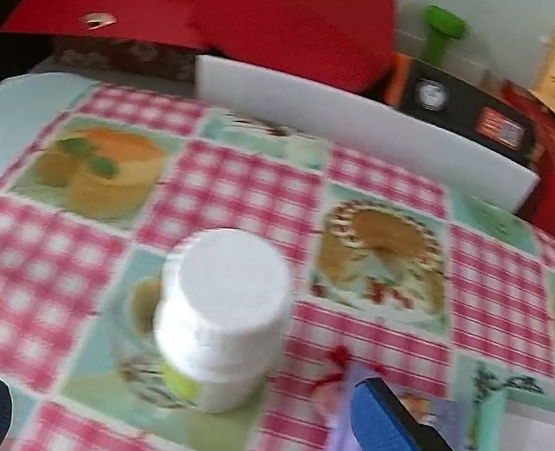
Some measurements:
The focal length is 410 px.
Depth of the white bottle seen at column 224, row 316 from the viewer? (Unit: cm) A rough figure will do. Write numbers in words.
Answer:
fifteen centimetres
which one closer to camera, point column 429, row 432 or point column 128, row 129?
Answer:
point column 429, row 432
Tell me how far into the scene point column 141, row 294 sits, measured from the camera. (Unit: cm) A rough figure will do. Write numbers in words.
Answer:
twenty-five centimetres
